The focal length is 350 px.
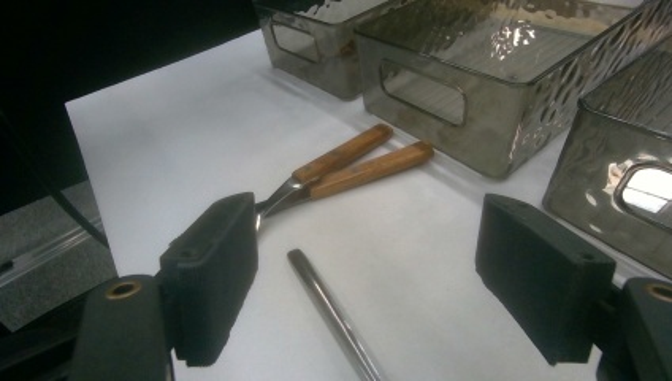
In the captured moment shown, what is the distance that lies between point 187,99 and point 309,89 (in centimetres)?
14.7

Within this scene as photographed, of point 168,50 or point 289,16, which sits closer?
point 289,16

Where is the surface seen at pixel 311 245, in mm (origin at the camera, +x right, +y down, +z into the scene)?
(-16, 36, 229)

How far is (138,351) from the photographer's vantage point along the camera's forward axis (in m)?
0.050

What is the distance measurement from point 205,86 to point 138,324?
41.5 centimetres

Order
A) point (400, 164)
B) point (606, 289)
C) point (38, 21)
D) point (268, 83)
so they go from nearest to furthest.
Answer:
point (606, 289), point (400, 164), point (268, 83), point (38, 21)

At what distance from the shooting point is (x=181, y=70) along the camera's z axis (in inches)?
18.24

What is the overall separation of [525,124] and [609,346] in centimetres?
18.0

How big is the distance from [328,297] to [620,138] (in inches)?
6.60

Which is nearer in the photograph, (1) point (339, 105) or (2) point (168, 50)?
(1) point (339, 105)

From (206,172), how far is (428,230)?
195 mm

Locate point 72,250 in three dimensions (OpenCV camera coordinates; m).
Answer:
(-0.904, 0.204, 1.174)

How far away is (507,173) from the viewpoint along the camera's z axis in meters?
0.240

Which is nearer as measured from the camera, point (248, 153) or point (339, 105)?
point (248, 153)

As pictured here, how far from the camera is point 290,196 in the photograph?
0.247 meters

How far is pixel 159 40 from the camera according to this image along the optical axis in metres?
1.112

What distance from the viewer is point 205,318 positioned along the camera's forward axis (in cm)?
6.8

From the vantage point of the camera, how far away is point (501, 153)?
0.226 metres

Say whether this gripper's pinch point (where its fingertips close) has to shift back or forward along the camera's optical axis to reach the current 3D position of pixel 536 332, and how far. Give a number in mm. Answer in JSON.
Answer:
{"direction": "back", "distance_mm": 35}

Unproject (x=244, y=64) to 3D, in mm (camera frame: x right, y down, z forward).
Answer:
(-118, -165, 450)

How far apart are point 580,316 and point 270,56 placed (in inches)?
16.64

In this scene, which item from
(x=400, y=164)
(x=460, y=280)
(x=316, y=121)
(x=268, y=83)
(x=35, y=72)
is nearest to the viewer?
(x=460, y=280)

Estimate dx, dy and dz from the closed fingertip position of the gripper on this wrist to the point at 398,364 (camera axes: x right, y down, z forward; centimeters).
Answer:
(2.2, 8.0, 5.8)

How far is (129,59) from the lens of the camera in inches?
43.64

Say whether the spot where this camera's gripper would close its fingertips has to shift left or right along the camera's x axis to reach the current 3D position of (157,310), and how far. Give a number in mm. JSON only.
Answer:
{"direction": "left", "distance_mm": 39}

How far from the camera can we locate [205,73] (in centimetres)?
44.8

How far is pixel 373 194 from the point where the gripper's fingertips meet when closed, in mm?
143
